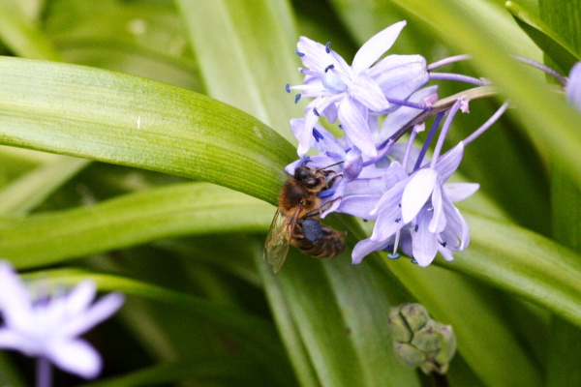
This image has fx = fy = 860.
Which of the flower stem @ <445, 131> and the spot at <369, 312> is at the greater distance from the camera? the spot at <369, 312>
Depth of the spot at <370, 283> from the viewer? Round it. 13 centimeters
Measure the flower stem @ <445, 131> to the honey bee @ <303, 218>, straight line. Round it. 3 centimeters
